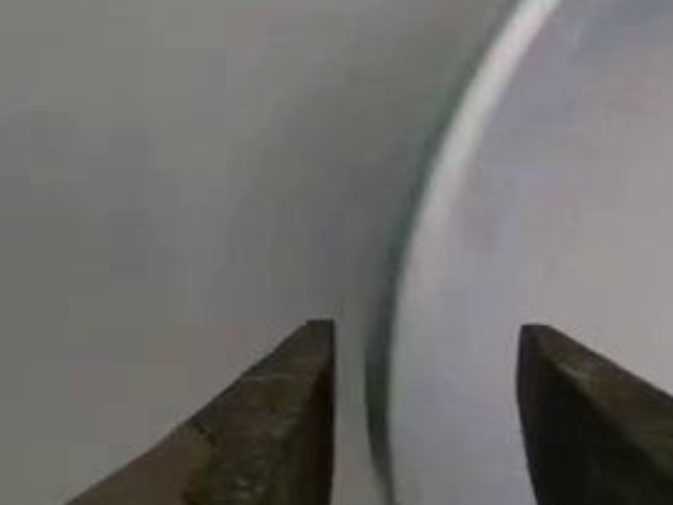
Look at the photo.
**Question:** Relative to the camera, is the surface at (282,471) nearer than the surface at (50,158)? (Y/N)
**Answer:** Y

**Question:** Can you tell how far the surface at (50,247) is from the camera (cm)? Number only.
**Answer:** 16.3

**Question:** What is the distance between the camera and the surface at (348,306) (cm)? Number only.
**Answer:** 17.4

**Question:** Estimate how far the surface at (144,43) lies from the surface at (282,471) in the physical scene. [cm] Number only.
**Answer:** 11.5

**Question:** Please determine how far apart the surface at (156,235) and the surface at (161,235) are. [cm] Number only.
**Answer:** 0.1

